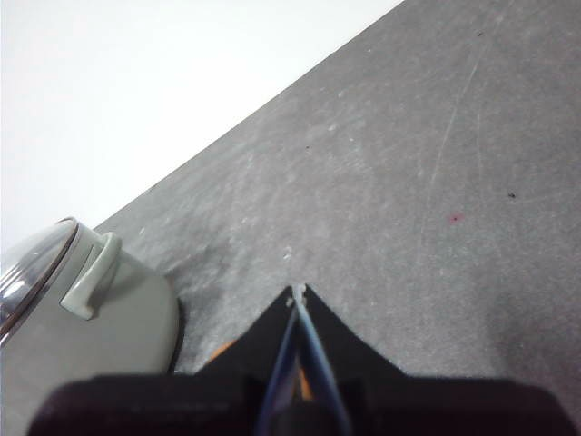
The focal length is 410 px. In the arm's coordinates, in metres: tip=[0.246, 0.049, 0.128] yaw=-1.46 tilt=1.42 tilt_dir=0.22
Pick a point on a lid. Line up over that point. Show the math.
Lid: pixel (33, 259)
Going straight down, the gripper lands: below the picture
Error right in the picture ≈ -0.329 m
Error up in the picture ≈ 0.245 m
Picture right, in the arm's axes = (cos(yaw), sin(yaw)) = (cos(-1.46), sin(-1.46)) = (0.111, -0.994)
Picture up, in the arm's axes = (-sin(yaw), cos(yaw)) = (0.994, 0.111)
Move = error right * picture right + error up * picture up = -0.329 * (0.111, -0.994) + 0.245 * (0.994, 0.111) = (0.207, 0.354) m
New position = tip + move = (0.246, 0.049) + (0.207, 0.354) = (0.453, 0.403) m
Distance to move = sqrt(0.207^2 + 0.354^2) = 0.410 m
Lined up before the move (within 0.02 m)? 0.410 >= 0.02, so no
